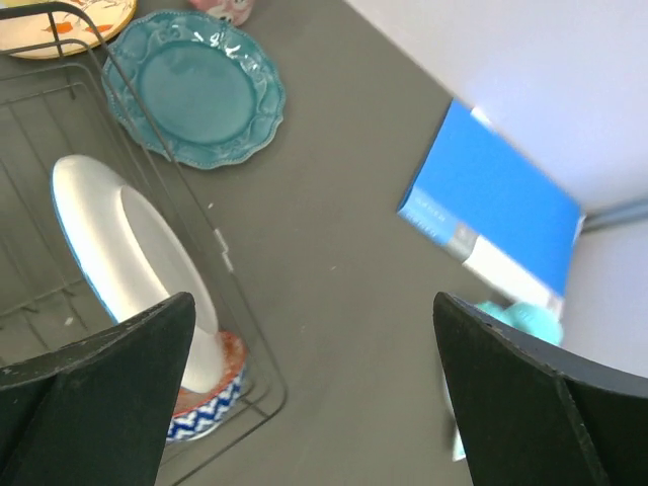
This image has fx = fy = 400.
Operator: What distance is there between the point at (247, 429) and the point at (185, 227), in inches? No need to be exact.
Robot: About 9 in.
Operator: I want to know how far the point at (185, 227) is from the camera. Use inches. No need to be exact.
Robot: About 18 in.
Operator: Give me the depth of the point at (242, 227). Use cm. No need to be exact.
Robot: About 47 cm.
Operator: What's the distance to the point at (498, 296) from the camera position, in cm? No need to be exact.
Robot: About 60 cm.
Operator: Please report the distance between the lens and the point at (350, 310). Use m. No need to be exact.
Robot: About 0.50 m.
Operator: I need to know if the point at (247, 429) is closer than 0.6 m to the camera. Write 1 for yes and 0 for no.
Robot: 1
